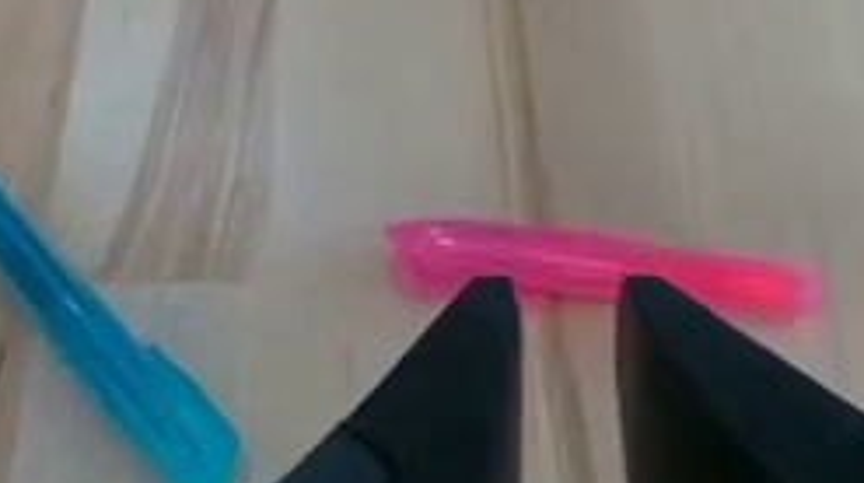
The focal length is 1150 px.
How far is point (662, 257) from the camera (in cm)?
22.8
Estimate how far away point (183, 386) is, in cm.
20.5
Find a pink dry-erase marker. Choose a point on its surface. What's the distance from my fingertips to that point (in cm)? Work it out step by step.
Where the fingertips would meet: pixel (591, 335), depth ≈ 10.9 cm
Pink dry-erase marker: pixel (561, 260), depth ≈ 22.3 cm
Ahead = object depth − fingertip depth = 22.3 − 10.9 = 11.4 cm
Right of the fingertips ≈ 0.5 cm
Down from the fingertips ≈ 0.5 cm
Distance = √(ahead² + right² + down²) = √(11.4² + 0.5² + 0.5²) = 11.4 cm
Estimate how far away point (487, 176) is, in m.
0.242
